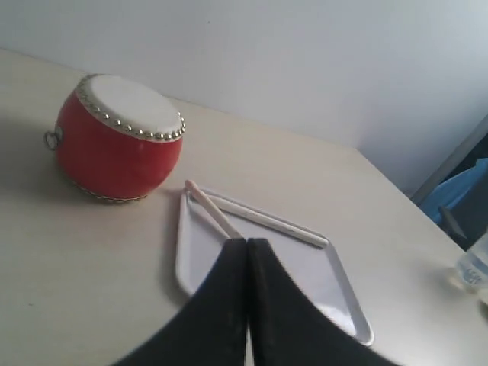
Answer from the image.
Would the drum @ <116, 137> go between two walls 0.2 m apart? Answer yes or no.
Yes
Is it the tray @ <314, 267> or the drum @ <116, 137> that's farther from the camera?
The tray
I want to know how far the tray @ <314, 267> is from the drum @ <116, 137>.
About 0.320 m
